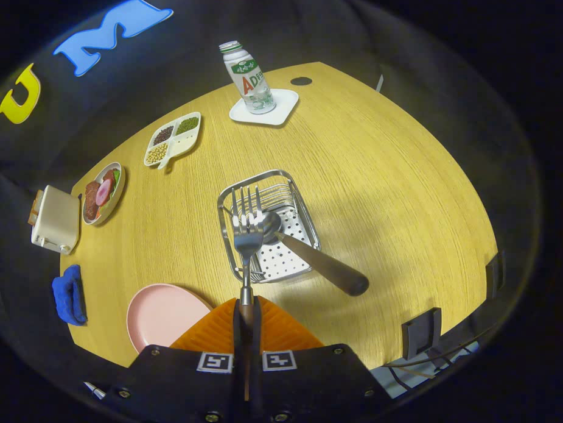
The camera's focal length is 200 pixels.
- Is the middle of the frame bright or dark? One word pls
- Bright
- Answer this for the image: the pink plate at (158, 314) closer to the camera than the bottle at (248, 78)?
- Yep.
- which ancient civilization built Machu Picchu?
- The Inca
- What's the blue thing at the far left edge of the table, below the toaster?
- It's a bunched-up blue cloth.
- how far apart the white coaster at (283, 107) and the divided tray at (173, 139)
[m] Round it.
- 0.26 meters.
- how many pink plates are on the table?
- Just one
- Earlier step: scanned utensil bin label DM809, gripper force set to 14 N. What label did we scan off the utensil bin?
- The bin label was DM809.
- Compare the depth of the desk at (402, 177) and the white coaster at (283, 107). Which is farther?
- The white coaster.
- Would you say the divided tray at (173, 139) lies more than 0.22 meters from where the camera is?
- Yep.
